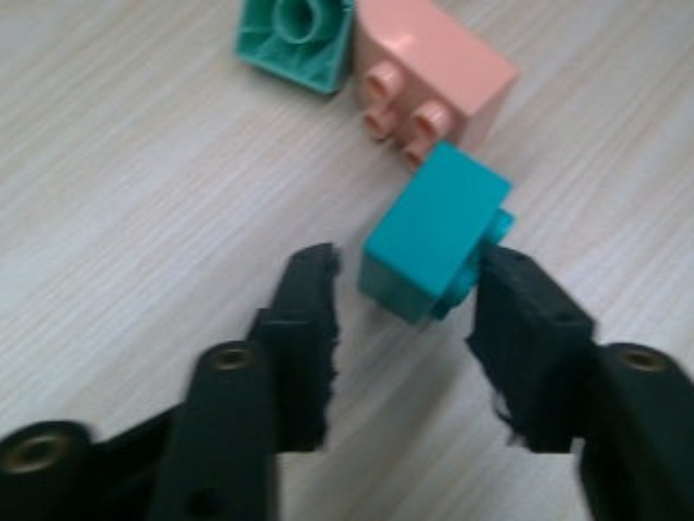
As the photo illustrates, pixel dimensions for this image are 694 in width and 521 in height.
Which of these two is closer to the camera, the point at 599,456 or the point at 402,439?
the point at 599,456

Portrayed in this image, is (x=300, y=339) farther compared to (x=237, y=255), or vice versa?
(x=237, y=255)

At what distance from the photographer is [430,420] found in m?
0.12

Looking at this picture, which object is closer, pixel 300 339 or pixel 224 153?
pixel 300 339

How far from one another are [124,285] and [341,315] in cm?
5.8

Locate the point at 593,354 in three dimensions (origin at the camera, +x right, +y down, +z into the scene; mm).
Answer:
(37, 14, 68)

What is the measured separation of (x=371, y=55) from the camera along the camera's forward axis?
0.395 ft

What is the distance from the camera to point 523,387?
7.5 cm

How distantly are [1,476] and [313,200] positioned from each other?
95 millimetres

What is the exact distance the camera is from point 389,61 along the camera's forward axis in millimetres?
116

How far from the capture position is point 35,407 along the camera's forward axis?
0.12m

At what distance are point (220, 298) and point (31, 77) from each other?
0.308 ft

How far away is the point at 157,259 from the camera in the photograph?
0.13m

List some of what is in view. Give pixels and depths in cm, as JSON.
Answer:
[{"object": "pink brick", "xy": [439, 74], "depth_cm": 11.1}, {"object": "teal brick", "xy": [432, 233], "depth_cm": 8.4}]

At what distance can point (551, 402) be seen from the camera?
72mm

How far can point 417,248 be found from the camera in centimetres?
8.3

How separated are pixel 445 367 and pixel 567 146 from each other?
78mm

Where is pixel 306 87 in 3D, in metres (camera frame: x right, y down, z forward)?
(-0.012, -0.053, 0.146)
